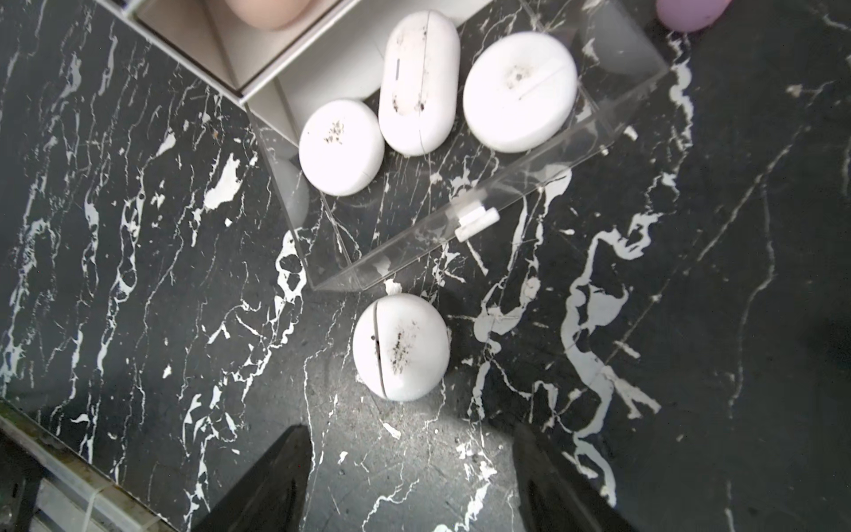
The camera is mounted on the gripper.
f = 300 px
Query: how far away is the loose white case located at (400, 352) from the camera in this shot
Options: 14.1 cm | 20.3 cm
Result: 14.1 cm
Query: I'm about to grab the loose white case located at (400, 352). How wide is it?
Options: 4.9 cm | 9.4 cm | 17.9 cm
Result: 4.9 cm
